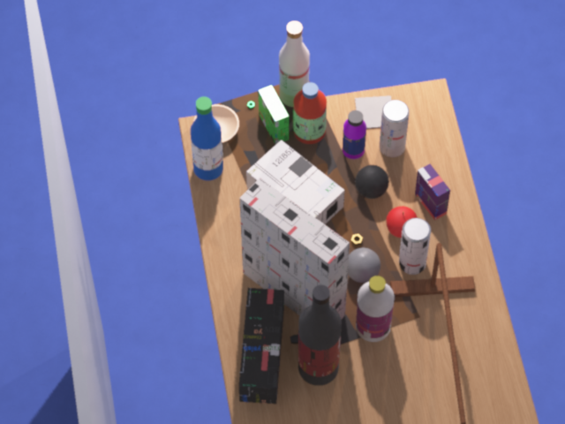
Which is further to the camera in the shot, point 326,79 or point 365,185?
point 326,79

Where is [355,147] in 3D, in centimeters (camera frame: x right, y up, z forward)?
(14.4, 12.6, 347.4)

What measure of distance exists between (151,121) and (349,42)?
585 mm

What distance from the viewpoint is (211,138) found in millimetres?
3364

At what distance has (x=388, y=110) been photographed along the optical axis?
3410mm

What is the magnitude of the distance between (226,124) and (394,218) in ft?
1.35

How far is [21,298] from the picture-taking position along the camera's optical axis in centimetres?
438.3

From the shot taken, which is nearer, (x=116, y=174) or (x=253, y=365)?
(x=253, y=365)

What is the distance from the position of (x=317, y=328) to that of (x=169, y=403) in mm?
1230

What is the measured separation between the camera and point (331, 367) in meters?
3.21

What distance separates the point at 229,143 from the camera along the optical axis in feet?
11.58

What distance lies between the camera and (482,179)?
455.3 centimetres

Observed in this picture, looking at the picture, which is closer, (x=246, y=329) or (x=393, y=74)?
(x=246, y=329)

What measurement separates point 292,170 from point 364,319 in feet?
1.18

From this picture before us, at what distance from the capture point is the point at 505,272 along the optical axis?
4416 mm

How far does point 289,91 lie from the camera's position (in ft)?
11.57

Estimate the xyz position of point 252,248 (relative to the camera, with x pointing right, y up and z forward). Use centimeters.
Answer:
(-5.7, -6.8, 326.3)
